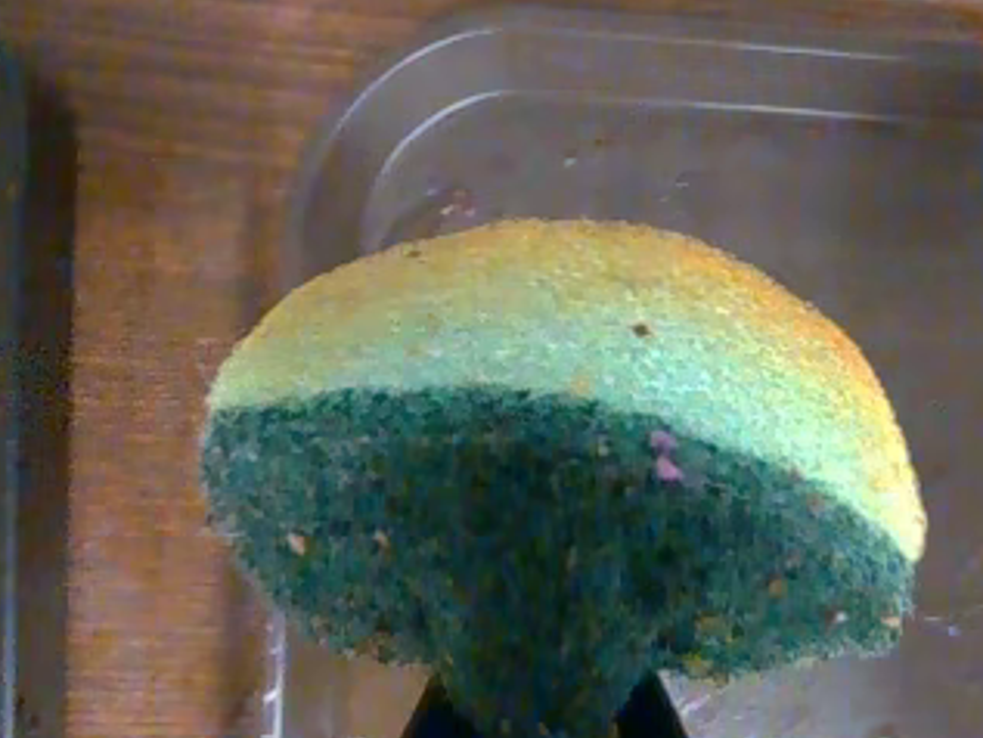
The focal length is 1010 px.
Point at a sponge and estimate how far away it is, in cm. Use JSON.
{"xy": [553, 488], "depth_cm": 7.2}
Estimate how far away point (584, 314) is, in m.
0.075
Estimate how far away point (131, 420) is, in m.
0.217
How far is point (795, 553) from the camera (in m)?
0.077
